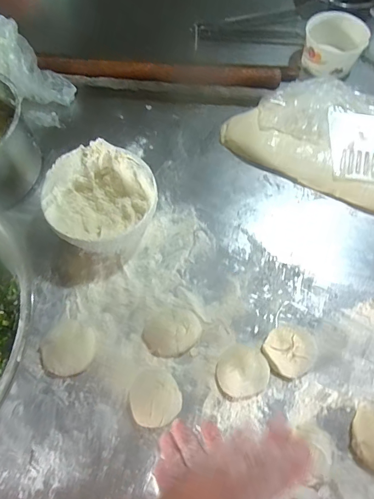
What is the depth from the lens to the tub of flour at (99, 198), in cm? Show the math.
Edges: (47, 170), (150, 222)
Physical span across the view ~ 16.8 cm
Span in the image = sqrt((150 - 47)**2 + (222 - 170)**2) = 115 px
Focal length ~ 380 px
Distance from the camera = focal length * physical span / span in the image = 380 * 16.8 / 115 = 55.5 cm
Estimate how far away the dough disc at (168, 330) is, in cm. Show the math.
Edges: (142, 332), (202, 332)
Physical span across the view ~ 8.0 cm
Span in the image = 202 - 142 = 60 px
Distance from the camera = focal length * physical span / span in the image = 380 * 8.0 / 60 = 50.7 cm
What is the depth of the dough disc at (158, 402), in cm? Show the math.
Edges: (155, 367), (155, 428)
Physical span across the view ~ 7.6 cm
Span in the image = 428 - 367 = 61 px
Distance from the camera = focal length * physical span / span in the image = 380 * 7.6 / 61 = 47.3 cm
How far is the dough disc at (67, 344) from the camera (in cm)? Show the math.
Edges: (67, 318), (67, 377)
Physical span across the view ~ 7.8 cm
Span in the image = 377 - 318 = 59 px
Distance from the camera = focal length * physical span / span in the image = 380 * 7.8 / 59 = 50.2 cm
